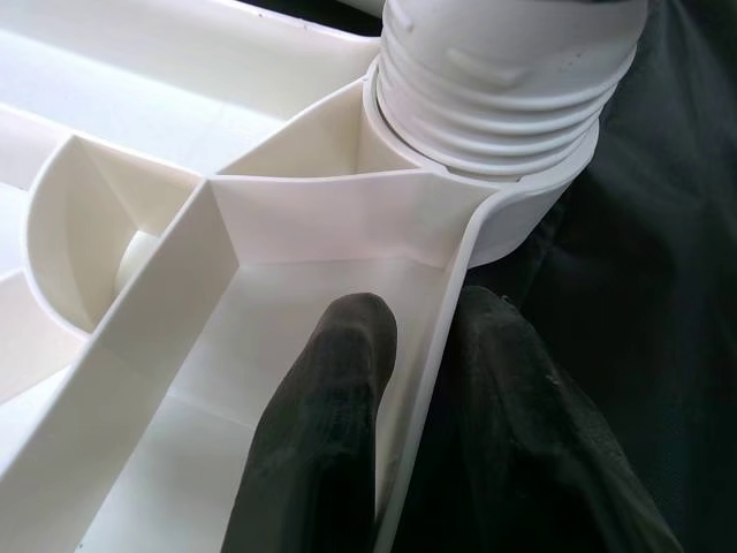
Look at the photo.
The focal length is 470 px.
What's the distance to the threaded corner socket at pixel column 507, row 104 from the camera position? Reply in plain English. The depth of the threaded corner socket at pixel column 507, row 104 is 8.4cm.
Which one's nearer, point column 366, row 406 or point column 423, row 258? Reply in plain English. Of point column 423, row 258 and point column 366, row 406, the one nearer the lens is point column 366, row 406.
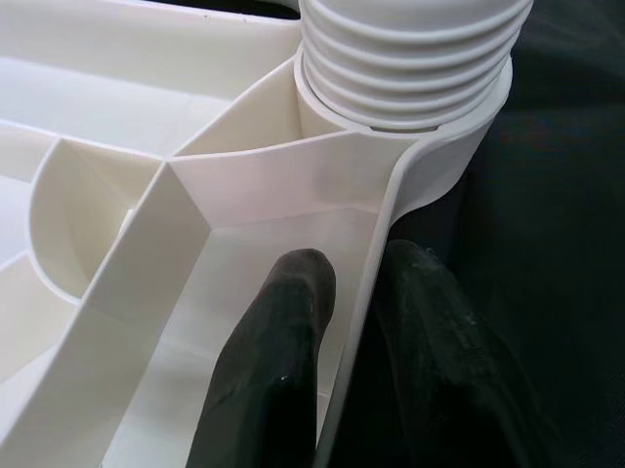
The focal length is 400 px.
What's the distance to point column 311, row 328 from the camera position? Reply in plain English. The depth of point column 311, row 328 is 6.6cm.
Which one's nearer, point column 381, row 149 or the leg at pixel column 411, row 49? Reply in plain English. Of the leg at pixel column 411, row 49 and point column 381, row 149, the one nearer the lens is the leg at pixel column 411, row 49.
